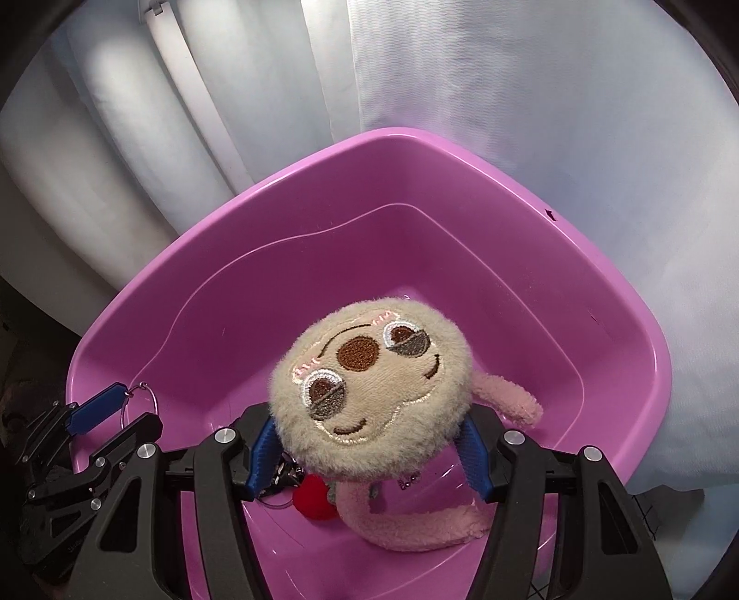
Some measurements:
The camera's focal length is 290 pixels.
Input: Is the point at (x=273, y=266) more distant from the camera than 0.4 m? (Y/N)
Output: N
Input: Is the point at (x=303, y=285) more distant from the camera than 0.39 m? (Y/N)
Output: N
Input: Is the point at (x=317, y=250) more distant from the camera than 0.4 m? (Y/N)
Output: N
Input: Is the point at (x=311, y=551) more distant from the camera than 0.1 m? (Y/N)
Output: Y
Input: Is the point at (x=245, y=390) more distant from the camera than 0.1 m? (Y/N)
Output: Y
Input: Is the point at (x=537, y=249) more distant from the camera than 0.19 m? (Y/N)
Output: N
